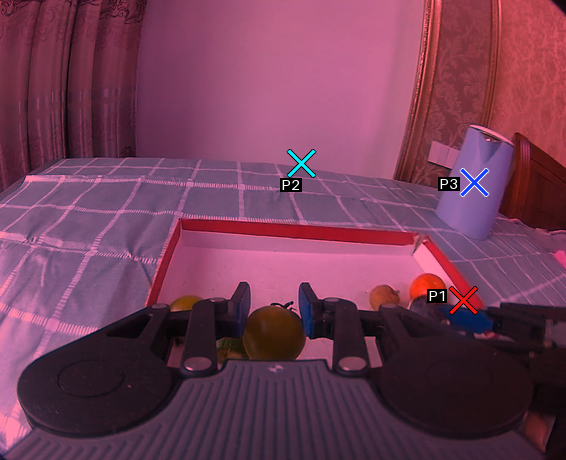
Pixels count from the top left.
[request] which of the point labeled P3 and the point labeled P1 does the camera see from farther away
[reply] point labeled P3
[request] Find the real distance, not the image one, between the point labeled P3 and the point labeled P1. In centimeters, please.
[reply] 32.4
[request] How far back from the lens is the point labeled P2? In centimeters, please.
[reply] 112.6
